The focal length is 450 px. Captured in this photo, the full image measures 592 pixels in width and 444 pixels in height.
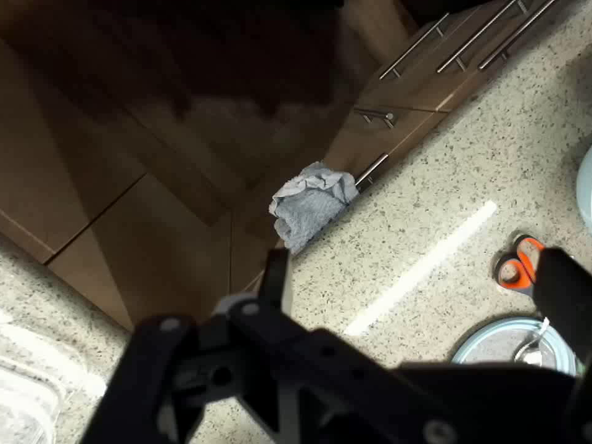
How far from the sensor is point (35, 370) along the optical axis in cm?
50.4

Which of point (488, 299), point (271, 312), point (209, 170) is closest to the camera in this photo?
point (271, 312)

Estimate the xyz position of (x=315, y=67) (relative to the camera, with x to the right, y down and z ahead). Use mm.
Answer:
(55, -425, 1245)

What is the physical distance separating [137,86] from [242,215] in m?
0.427

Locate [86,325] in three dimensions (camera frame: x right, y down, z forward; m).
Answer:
(-0.222, 0.110, 0.500)

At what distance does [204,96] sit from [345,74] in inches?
15.38

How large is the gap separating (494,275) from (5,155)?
67.7cm

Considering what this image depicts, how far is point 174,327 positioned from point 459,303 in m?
0.502

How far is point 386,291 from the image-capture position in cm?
53.2

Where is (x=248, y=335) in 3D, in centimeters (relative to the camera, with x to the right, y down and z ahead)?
(-1.1, 2.7, 10.7)

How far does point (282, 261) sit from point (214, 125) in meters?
1.159

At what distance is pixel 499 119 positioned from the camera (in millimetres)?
504

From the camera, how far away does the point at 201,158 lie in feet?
4.164

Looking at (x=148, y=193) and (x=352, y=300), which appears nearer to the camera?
(x=352, y=300)

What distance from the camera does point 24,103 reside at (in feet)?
2.892

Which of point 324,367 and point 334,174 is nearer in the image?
point 324,367

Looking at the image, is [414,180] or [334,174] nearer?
[414,180]

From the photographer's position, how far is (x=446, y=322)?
1.812 ft

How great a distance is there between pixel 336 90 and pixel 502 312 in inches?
34.42

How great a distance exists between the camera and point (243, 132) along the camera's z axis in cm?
126.6

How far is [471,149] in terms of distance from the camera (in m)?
0.510

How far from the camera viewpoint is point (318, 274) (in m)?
0.517

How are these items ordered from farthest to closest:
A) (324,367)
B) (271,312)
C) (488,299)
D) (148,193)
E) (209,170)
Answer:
1. (209,170)
2. (148,193)
3. (488,299)
4. (271,312)
5. (324,367)
